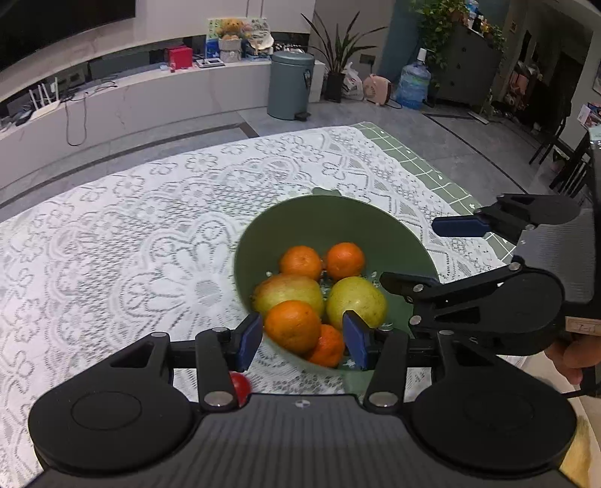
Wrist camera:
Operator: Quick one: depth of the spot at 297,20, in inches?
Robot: Estimated at 58.4 in.
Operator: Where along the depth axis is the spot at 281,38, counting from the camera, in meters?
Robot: Somewhere near 1.562 m.
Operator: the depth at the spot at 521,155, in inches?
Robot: Close to 84.7 in.
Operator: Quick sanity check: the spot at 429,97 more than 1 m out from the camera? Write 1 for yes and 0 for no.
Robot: 1
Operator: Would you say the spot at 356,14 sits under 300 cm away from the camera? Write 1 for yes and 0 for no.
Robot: 1
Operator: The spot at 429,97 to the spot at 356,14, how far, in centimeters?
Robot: Somewhere around 113.0 cm.
